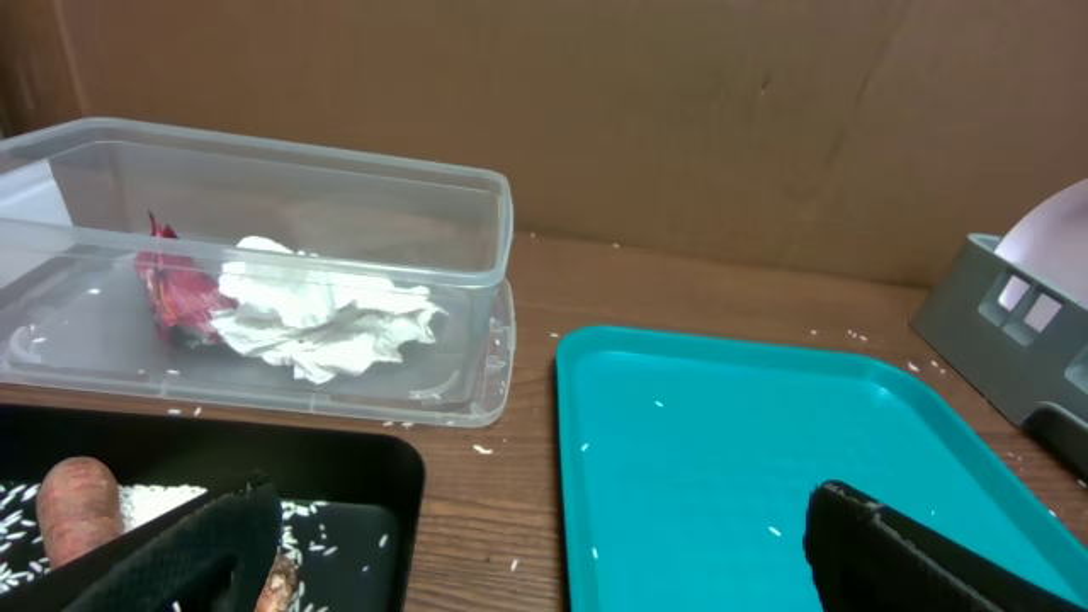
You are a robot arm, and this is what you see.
Prompt: If the camera pans left, will the red wrapper at (182, 289) drift toward the middle of the frame?
Response: yes

Prompt: Would the red wrapper at (182, 289) sit on the right once the photo is rotated through 180 degrees?
Response: yes

